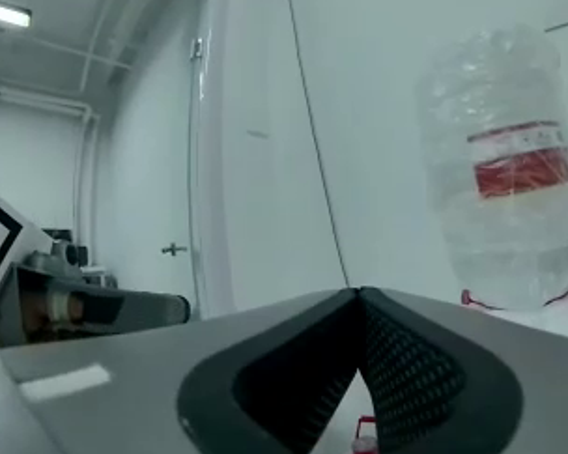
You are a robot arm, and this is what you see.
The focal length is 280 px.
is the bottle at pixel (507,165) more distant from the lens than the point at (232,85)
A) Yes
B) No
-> B
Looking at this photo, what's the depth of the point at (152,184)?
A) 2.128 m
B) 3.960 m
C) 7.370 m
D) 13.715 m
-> A
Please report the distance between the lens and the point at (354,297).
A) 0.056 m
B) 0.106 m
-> B
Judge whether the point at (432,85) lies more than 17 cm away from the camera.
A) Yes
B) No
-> A
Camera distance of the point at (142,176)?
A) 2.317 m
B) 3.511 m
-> A
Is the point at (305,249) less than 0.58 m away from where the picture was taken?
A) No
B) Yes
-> A
